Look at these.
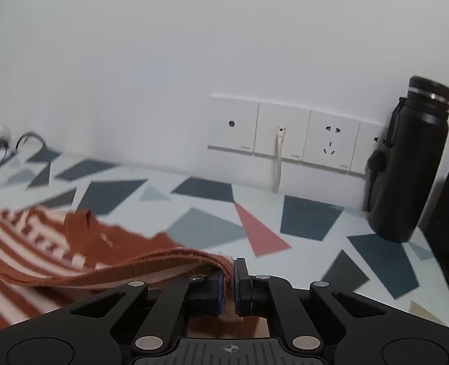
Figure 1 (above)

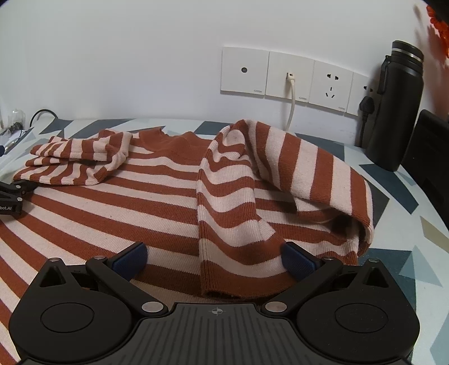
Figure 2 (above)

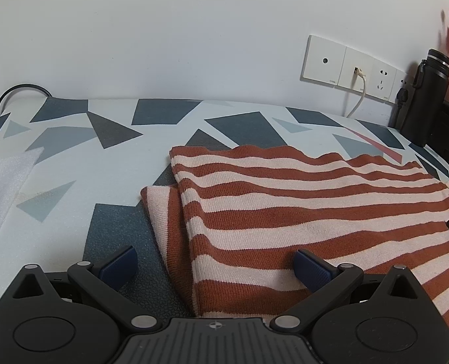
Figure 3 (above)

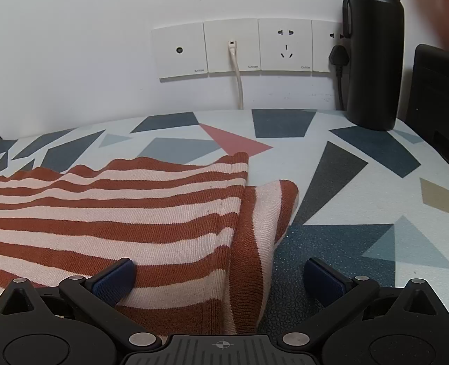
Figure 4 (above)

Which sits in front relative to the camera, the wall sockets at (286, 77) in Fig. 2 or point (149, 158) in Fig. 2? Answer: The nearer one is point (149, 158) in Fig. 2.
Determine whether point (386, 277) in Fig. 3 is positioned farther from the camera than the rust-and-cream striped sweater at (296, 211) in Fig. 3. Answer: No
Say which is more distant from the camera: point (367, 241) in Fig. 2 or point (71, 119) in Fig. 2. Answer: Looks like point (71, 119) in Fig. 2.
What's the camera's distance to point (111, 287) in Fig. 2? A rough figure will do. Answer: Close to 6cm.
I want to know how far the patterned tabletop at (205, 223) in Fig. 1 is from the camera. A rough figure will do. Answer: 37cm or so.
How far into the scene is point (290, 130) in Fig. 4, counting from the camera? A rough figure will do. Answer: 34cm, roughly.
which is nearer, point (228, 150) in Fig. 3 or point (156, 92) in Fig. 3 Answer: Point (228, 150) in Fig. 3 is closer.
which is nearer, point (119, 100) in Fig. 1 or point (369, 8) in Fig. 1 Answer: Point (369, 8) in Fig. 1 sits closer.
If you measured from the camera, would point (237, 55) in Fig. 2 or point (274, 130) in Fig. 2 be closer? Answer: Point (274, 130) in Fig. 2 is closer.
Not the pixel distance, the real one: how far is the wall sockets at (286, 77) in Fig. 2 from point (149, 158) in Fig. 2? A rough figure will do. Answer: Close to 28cm.
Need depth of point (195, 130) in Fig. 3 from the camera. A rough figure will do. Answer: About 29cm from the camera.
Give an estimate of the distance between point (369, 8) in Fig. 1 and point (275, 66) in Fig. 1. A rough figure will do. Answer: Looks like 20cm.
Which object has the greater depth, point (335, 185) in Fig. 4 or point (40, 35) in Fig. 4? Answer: Looks like point (40, 35) in Fig. 4.
